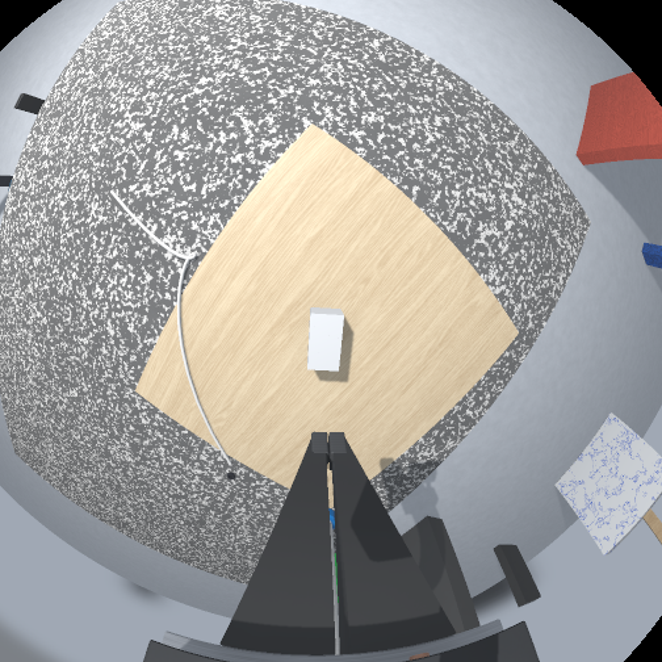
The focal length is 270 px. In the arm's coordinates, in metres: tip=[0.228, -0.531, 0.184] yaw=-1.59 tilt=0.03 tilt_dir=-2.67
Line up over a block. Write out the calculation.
Block: pixel (325, 339)
Going straight down, the gripper lands at: (318, 342)
Offset right in the image ≈ 0.007 m
Offset up in the image ≈ 0.003 m
Image right, in the arm's axes = (cos(yaw), sin(yaw)) = (cos(-1.59), sin(-1.59)) = (-0.019, -1.000)
Image up, in the arm's axes = (-sin(yaw), cos(yaw)) = (1.000, -0.019)
Move = offset right × image right + offset up × image up = 0.007 × (-0.019, -1.000) + 0.003 × (1.000, -0.019) = (0.003, -0.007) m
New position = tip + move = (0.228, -0.531) + (0.003, -0.007) = (0.231, -0.538) m
Distance to move = √(0.003² + (-0.007)²) = 0.008 m
Lined up already (within 0.02 m)? 0.008 < 0.02, so yes
